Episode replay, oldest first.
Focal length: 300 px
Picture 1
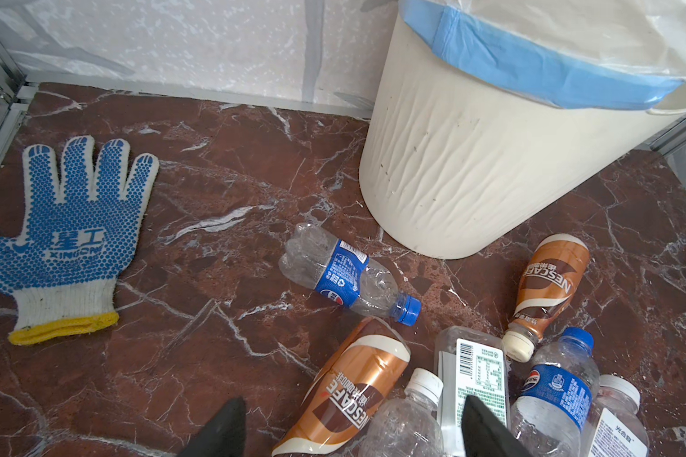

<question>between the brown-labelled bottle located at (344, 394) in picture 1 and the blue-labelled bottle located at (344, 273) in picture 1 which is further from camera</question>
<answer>It's the blue-labelled bottle.</answer>
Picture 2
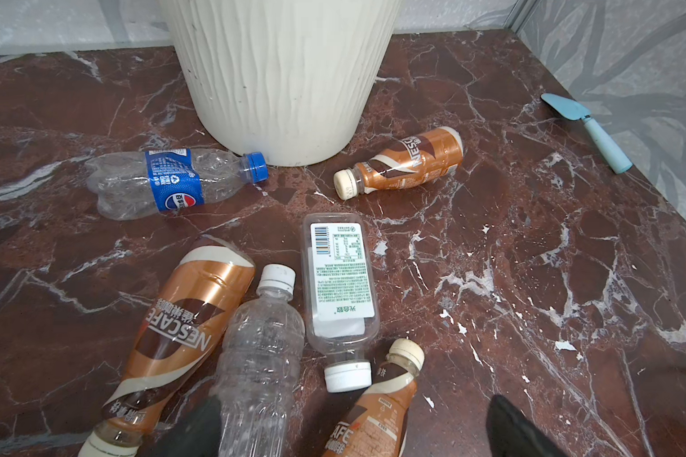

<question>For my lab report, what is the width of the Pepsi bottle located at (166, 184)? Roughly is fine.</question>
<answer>Roughly 6 cm.</answer>
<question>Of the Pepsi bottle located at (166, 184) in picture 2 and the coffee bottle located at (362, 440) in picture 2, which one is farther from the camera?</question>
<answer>The Pepsi bottle is further.</answer>
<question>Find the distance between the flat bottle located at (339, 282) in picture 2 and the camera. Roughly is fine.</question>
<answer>The flat bottle located at (339, 282) in picture 2 sits about 28 cm away.</answer>
